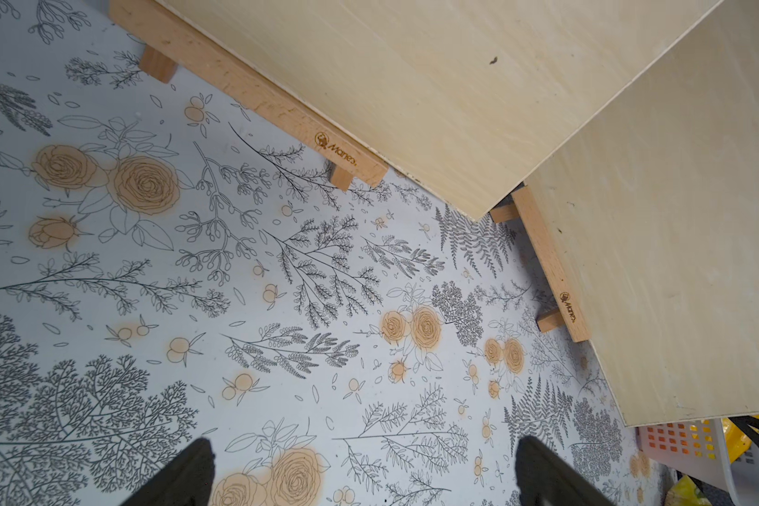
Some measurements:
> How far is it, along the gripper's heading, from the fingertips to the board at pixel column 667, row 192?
25.6 centimeters from the fingertips.
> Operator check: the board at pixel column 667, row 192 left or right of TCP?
Right, no doubt.
